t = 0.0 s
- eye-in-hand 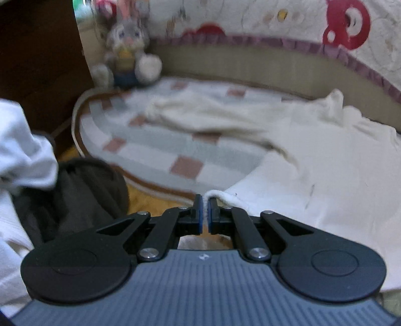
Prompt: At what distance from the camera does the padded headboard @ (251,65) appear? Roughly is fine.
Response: The padded headboard @ (251,65) sits about 25 inches away.

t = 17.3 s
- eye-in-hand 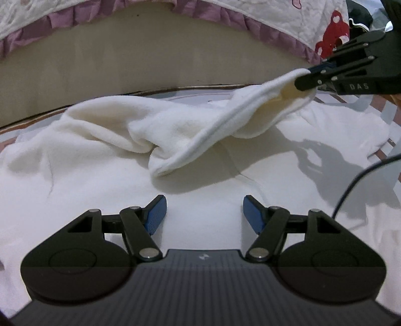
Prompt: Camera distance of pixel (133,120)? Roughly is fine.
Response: 7 inches, roughly.

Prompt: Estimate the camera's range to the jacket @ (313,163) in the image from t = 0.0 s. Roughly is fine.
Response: I'd estimate 16 inches.

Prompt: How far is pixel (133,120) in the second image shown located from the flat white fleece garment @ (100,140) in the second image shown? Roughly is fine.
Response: Roughly 2 inches in a straight line.

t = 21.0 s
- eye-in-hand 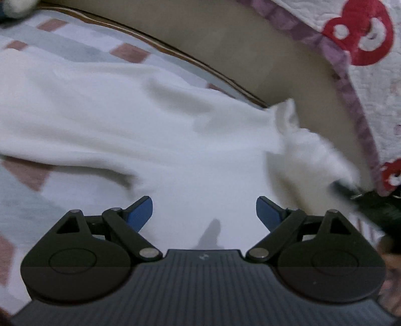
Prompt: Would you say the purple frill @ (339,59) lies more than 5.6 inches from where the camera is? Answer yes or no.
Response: yes

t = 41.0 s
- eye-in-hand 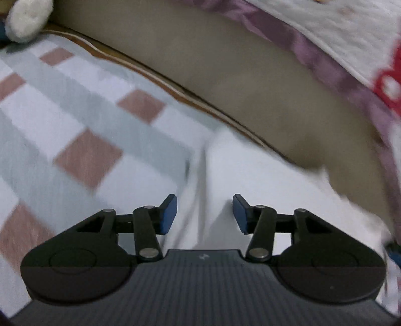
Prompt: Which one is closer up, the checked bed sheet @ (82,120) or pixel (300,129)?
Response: The nearer one is the checked bed sheet @ (82,120).

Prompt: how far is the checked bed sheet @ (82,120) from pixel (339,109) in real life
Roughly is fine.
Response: 16 inches or so.

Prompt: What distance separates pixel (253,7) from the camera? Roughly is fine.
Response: I'd say 8 inches.

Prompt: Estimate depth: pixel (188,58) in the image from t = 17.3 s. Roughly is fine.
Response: Close to 14 inches.

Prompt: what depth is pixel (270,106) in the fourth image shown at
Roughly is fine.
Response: About 12 inches from the camera.

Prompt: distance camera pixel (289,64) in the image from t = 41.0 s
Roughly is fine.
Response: I'd say 10 inches.

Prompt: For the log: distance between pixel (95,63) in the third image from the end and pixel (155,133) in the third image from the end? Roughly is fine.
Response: 10 inches or so.

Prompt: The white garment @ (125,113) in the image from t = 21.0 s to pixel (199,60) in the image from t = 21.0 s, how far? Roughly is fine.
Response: Just about 11 inches.

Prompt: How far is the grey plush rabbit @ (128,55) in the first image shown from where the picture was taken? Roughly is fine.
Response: 27 inches from the camera.

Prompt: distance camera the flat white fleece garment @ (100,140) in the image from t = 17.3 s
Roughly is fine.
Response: The camera is 8 inches from the flat white fleece garment @ (100,140) in the image from t = 17.3 s.

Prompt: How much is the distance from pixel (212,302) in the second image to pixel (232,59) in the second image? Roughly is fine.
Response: About 17 inches, straight-line.

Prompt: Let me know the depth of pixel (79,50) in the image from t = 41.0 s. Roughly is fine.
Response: Looks like 12 inches.

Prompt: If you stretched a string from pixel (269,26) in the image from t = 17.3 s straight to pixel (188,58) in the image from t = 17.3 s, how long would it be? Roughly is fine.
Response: Close to 8 inches.

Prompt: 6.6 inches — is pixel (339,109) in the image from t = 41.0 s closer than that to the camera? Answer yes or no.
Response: no

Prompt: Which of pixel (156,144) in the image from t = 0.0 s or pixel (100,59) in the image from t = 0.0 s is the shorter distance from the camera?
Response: Going with pixel (156,144) in the image from t = 0.0 s.

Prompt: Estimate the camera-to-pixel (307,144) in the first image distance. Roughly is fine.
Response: The camera is 18 inches from pixel (307,144) in the first image.

